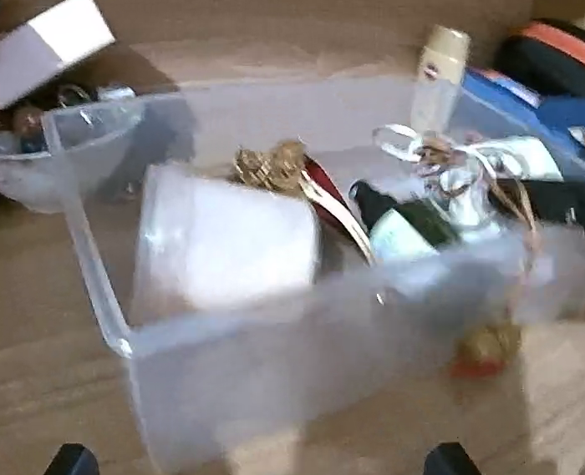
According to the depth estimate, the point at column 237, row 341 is 13.1 centimeters from the camera.
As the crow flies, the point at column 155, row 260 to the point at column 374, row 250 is 9.0 centimeters.
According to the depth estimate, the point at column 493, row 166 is 20.8 centimeters from the camera.
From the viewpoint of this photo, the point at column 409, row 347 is 18.6 centimeters away.
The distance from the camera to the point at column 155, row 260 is 17.1 centimeters.
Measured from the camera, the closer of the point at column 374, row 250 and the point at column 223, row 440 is the point at column 223, row 440.
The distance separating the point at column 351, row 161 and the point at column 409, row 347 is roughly 17.1 centimeters.
